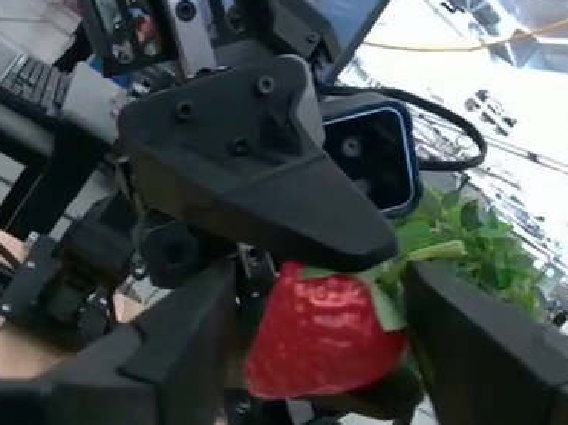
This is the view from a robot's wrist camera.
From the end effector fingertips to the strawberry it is 0.016 m.
